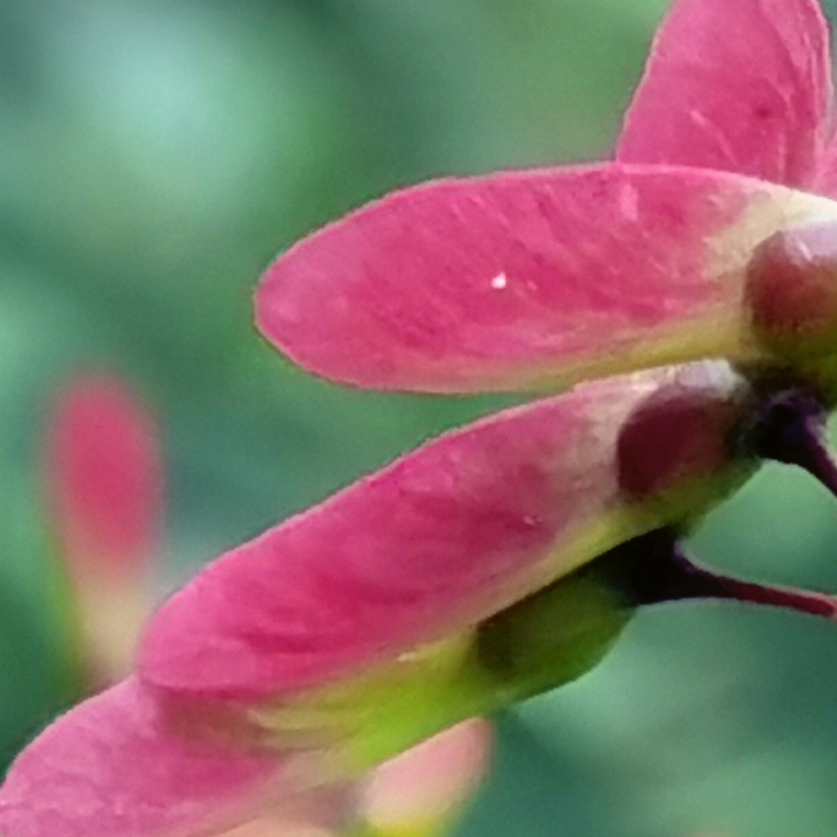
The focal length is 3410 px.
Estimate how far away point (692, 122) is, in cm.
11.9
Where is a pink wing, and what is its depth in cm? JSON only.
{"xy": [440, 539], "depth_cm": 11.0}
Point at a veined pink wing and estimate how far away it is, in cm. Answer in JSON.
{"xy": [736, 75], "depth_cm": 11.8}
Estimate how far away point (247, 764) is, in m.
0.114
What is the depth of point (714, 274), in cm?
10.9
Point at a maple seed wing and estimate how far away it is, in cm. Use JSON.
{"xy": [530, 280], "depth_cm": 10.5}
